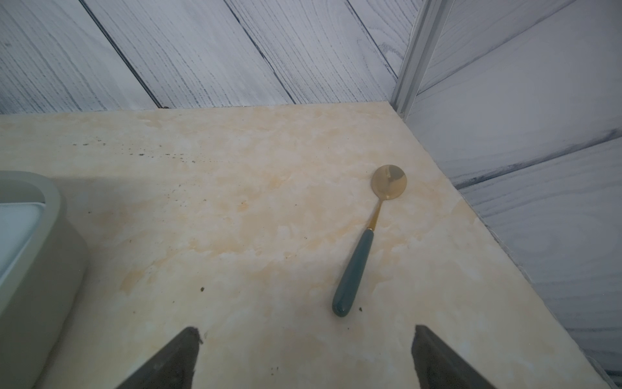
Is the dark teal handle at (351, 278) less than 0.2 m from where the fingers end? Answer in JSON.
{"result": true}
